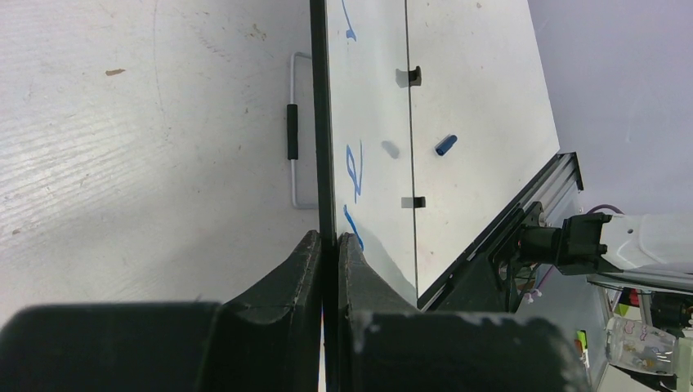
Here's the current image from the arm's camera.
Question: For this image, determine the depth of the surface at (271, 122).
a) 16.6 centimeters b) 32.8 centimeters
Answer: b

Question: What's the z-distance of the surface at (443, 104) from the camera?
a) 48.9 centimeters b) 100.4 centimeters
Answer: a

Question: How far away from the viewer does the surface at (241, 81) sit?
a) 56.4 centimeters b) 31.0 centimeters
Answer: b

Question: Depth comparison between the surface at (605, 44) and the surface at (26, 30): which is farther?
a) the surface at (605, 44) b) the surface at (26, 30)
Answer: a

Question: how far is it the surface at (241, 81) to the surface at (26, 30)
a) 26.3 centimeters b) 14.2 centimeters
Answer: b

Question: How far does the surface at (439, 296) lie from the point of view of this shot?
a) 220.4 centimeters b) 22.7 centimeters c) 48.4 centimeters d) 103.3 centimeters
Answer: c

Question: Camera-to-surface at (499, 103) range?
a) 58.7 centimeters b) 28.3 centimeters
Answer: a

